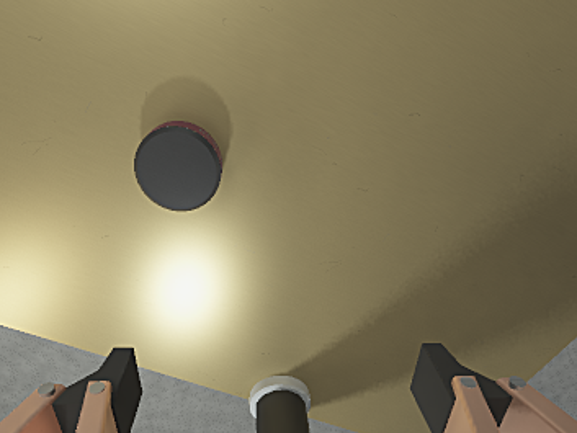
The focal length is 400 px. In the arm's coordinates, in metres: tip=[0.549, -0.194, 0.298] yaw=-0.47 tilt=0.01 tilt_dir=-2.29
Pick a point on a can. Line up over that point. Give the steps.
Can: pixel (178, 165)
Spot straight below the gripper: (258, 151)
Gap right in the picture ~ -0.078 m
Gap up in the picture ~ -0.006 m
Picture right, in the arm's axes = (cos(yaw), sin(yaw)) = (cos(-0.47), sin(-0.47)) = (0.892, -0.453)
Picture up, in the arm's axes = (-sin(yaw), cos(yaw)) = (0.453, 0.892)
Move = gap right * picture right + gap up * picture up = -0.078 * (0.892, -0.453) + (-0.006) * (0.453, 0.892) = (-0.072, 0.030) m
Target = tip + move = (0.549, -0.194) + (-0.072, 0.030) = (0.477, -0.164) m
Distance to move = sqrt((-0.072)**2 + 0.030**2) = 0.078 m
Lined up before the move (within 0.02 m)? 0.078 >= 0.02, so no
